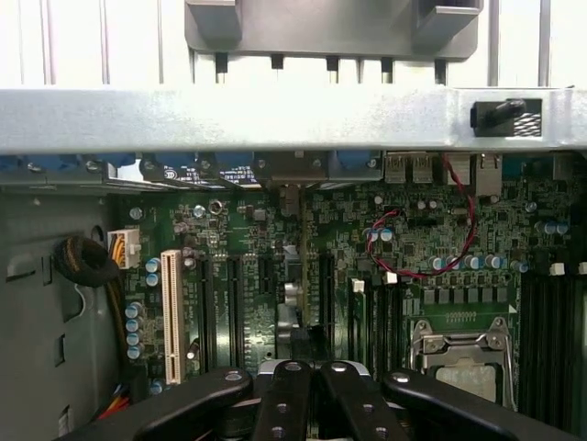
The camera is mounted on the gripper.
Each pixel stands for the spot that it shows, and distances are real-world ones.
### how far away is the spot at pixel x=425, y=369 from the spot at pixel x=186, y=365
about 0.163 metres

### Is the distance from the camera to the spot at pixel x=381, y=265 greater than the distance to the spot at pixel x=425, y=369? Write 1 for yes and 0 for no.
0

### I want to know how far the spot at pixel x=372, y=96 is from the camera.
about 0.092 metres

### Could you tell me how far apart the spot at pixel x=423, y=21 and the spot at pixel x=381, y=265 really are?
about 0.166 metres

